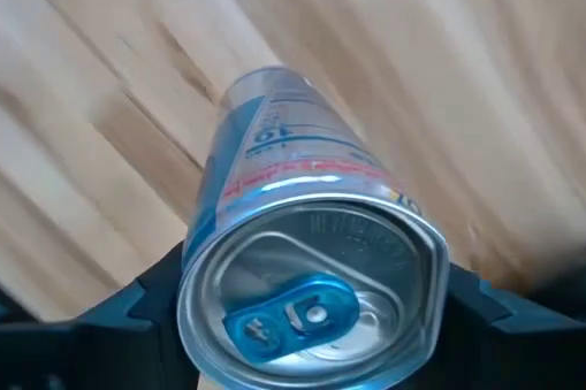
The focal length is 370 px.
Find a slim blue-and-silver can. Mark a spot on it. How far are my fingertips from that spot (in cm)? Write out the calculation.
Where the fingertips would meet: pixel (304, 247), depth ≈ 10.9 cm
Slim blue-and-silver can: pixel (311, 299), depth ≈ 7.1 cm
Ahead = object depth − fingertip depth = 7.1 − 10.9 = -3.8 cm
Right of the fingertips ≈ -0.2 cm
Down from the fingertips ≈ 0.3 cm
Distance = √(ahead² + right² + down²) = √((-3.8)² + (-0.2)² + 0.3²) = 3.8 cm
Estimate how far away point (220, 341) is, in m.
0.07
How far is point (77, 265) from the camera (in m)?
0.32
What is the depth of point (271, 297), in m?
0.07
